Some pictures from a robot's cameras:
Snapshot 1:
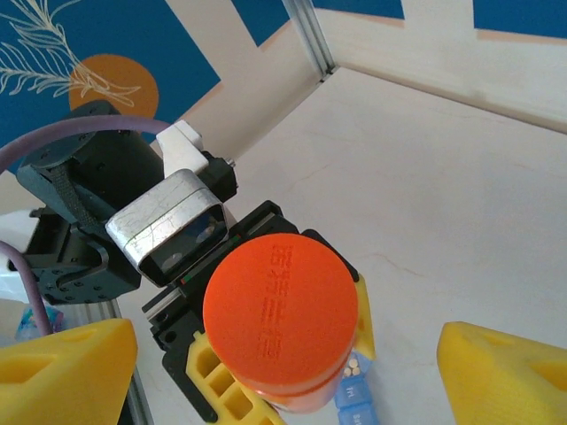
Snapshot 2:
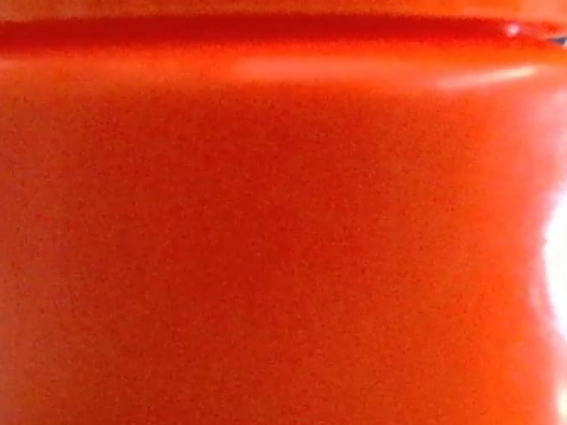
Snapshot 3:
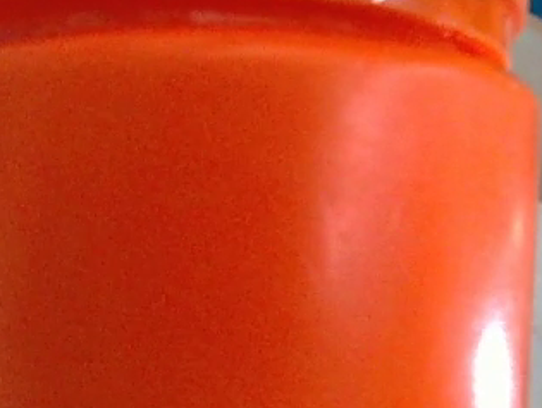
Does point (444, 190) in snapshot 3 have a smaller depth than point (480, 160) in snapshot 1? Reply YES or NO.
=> YES
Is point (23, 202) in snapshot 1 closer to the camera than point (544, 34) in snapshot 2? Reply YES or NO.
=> NO
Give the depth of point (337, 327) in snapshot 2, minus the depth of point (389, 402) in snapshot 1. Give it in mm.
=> -342 mm
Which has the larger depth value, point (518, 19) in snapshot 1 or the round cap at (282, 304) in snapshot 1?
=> point (518, 19) in snapshot 1
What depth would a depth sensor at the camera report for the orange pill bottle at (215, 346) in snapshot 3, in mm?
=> 47 mm
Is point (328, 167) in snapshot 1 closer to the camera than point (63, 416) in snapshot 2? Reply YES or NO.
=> NO
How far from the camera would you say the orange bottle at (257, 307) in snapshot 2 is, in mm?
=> 47 mm
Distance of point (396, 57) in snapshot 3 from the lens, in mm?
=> 51 mm
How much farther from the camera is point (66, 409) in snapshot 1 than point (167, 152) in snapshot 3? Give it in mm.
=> 20 mm
